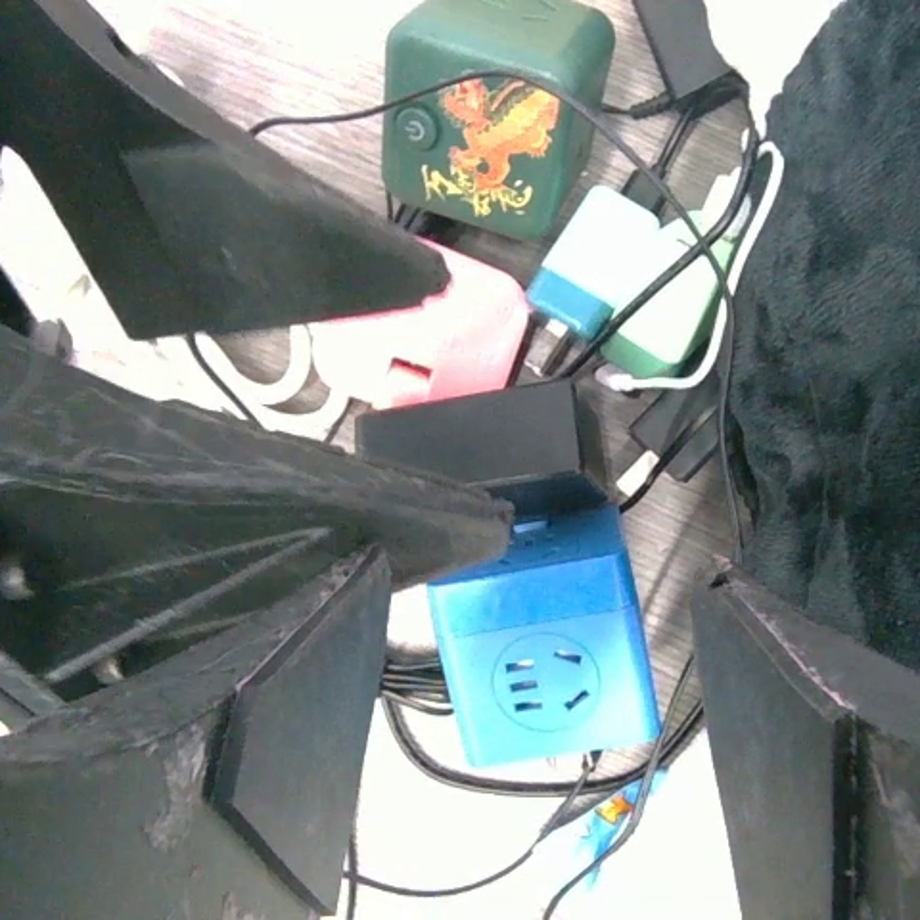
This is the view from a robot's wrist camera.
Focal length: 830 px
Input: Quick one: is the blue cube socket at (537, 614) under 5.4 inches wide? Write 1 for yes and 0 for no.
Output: 1
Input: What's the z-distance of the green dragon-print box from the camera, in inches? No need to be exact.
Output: About 9 inches.
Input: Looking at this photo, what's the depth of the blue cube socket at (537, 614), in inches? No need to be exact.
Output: About 9 inches.
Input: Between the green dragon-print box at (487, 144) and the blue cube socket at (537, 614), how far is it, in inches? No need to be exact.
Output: About 5 inches.
